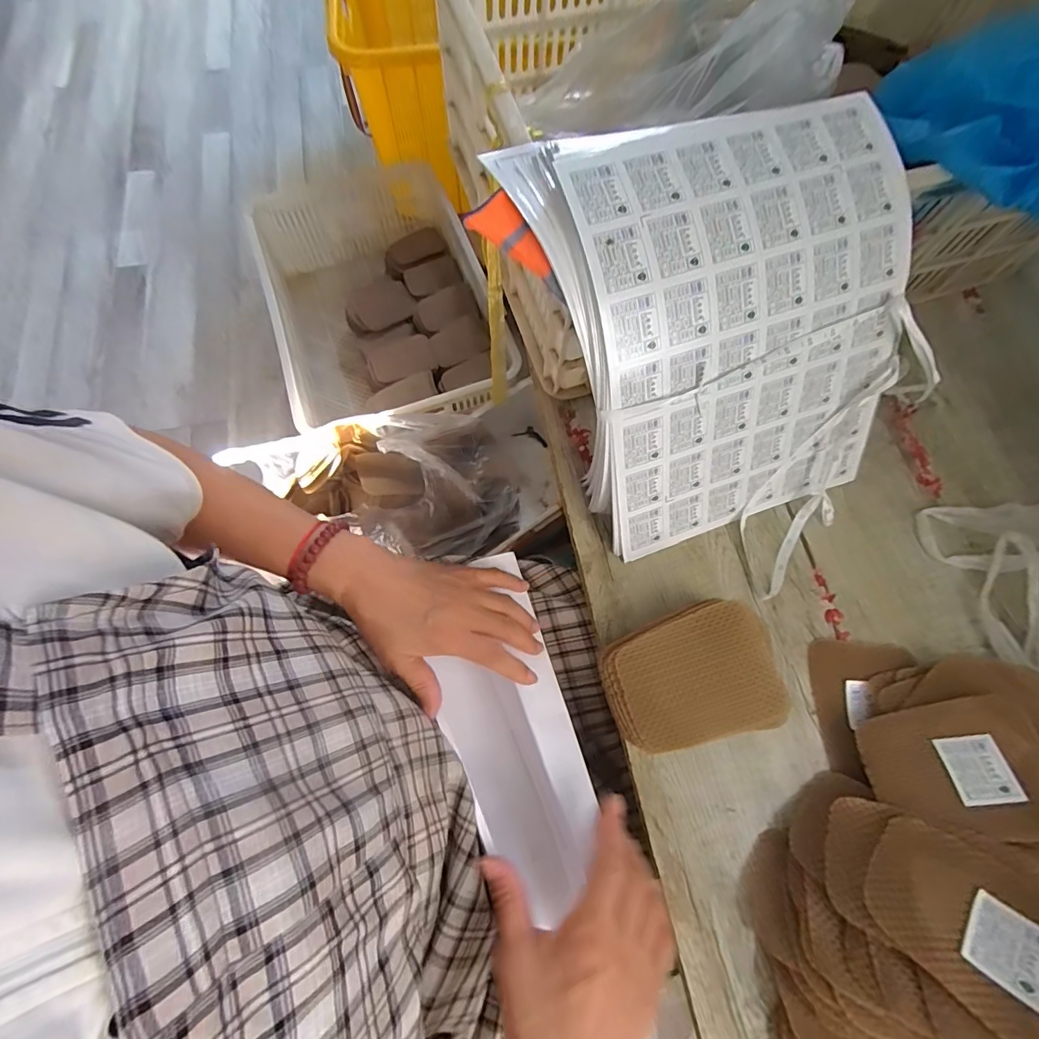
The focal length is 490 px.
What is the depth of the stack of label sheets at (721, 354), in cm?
39.8
